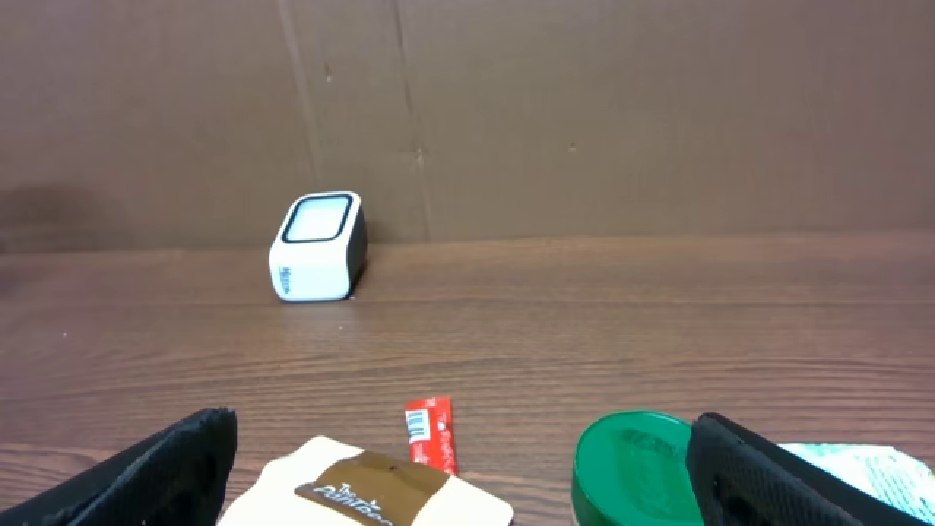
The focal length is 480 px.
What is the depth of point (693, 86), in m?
0.521
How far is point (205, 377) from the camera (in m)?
0.423
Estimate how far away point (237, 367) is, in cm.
43.1
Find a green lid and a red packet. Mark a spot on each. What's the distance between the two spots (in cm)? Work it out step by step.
Green lid: pixel (631, 487), depth ≈ 18.8 cm
Red packet: pixel (430, 422), depth ≈ 33.8 cm
Offset in the image plane ≈ 9.4 cm
Depth offset = 33.8 − 18.8 = 15.0 cm
Total distance = √(offset in the image plane² + depth offset²) = √(9.4² + 15.0²) = 17.7 cm
